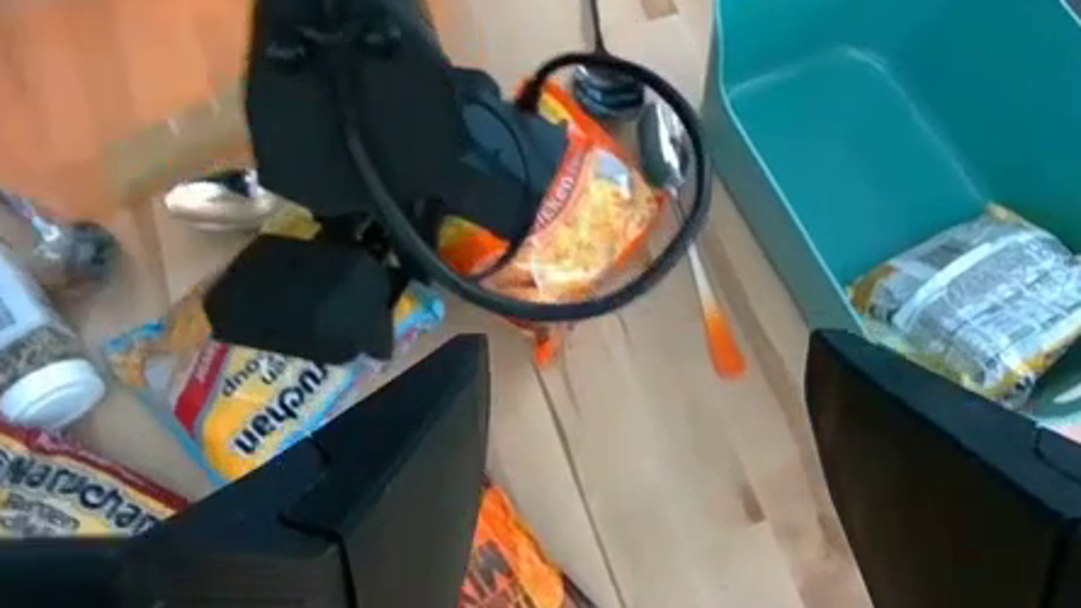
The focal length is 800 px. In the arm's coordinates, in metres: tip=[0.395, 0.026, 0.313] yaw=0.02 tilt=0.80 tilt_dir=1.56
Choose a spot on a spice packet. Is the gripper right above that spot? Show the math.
Spice packet: pixel (987, 297)
Where the gripper would land: (588, 546)
Gap right in the image ≈ 0.199 m
Gap up in the image ≈ 0.115 m
Image right, in the arm's axes = (cos(yaw), sin(yaw)) = (cos(0.02), sin(0.02)) = (1.000, 0.020)
Image up, in the arm's axes = (-sin(yaw), cos(yaw)) = (-0.020, 1.000)
Move = gap right × image right + gap up × image up = 0.199 × (1.000, 0.020) + 0.115 × (-0.020, 1.000) = (0.197, 0.119) m
New position = tip + move = (0.395, 0.026) + (0.197, 0.119) = (0.592, 0.145) m
Distance to move = √(0.197² + 0.119²) = 0.230 m
Lined up (within 0.02 m)? 0.230 ≥ 0.02, so no
